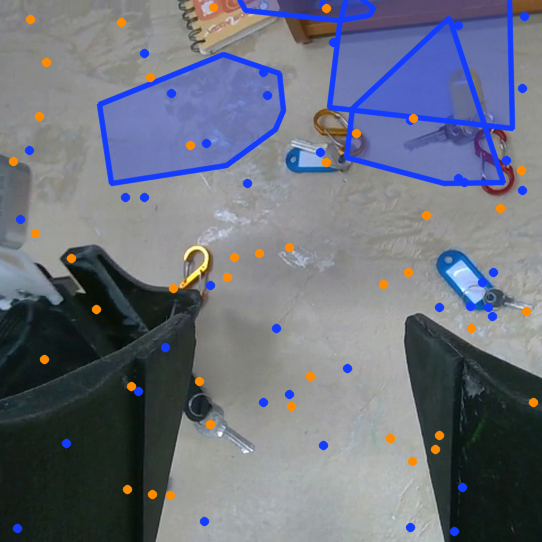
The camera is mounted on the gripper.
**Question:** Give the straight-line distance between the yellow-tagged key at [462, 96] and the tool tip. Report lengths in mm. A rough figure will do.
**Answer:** 266 mm

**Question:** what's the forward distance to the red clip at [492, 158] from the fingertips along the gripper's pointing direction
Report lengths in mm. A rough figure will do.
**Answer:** 183 mm

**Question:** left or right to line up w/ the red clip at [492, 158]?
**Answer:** Right

